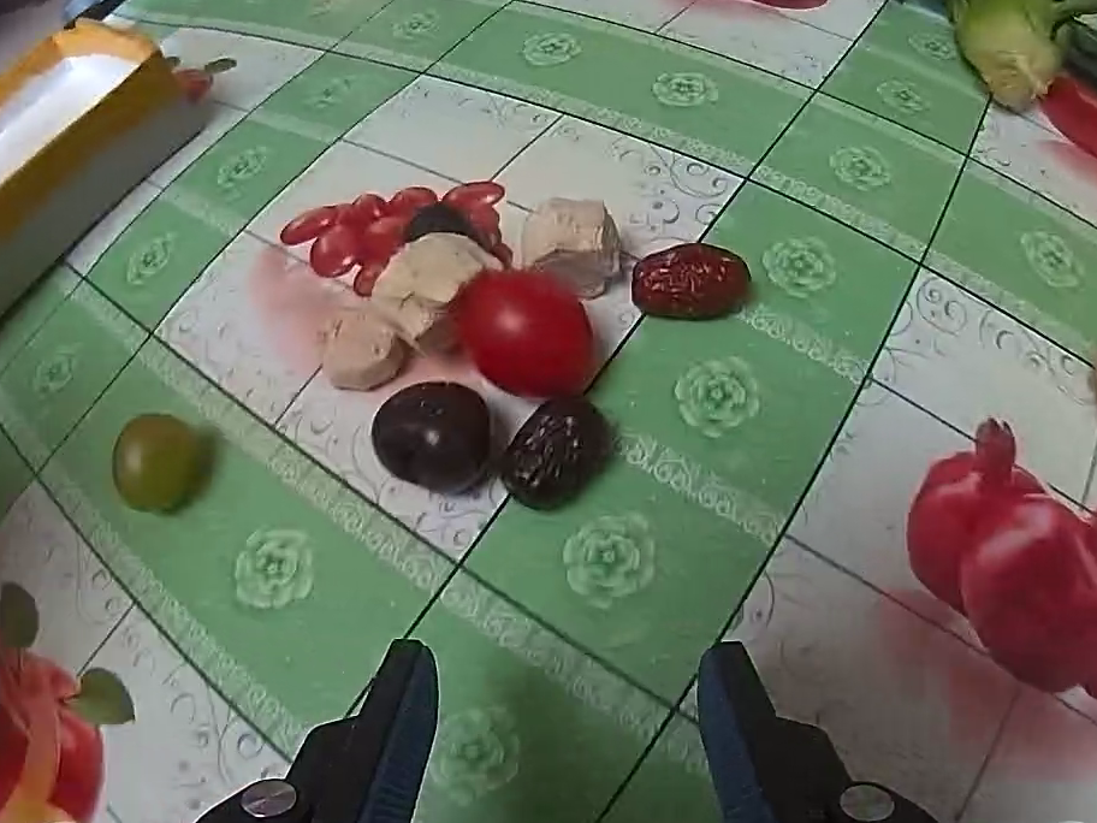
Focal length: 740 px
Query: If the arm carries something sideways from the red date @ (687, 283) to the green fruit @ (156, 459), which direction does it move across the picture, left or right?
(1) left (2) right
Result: 1
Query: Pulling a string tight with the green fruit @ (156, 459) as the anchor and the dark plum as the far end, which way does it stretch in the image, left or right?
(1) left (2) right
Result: 2
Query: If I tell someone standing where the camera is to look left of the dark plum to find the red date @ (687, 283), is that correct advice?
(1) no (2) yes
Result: 1
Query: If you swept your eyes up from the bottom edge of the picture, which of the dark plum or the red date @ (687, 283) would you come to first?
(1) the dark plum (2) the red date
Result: 1
